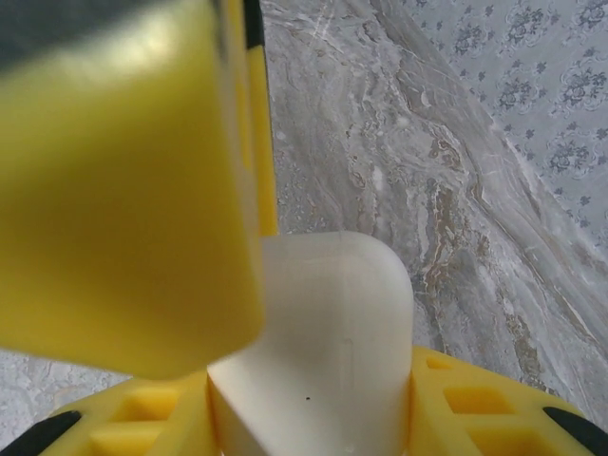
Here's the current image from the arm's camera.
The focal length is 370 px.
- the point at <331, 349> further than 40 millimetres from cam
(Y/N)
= Y
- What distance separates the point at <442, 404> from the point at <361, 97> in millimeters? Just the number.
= 450
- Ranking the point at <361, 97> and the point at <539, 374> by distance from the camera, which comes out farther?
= point at <361, 97>
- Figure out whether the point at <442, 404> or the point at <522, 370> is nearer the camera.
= point at <442, 404>
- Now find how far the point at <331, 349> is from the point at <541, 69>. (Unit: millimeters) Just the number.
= 576
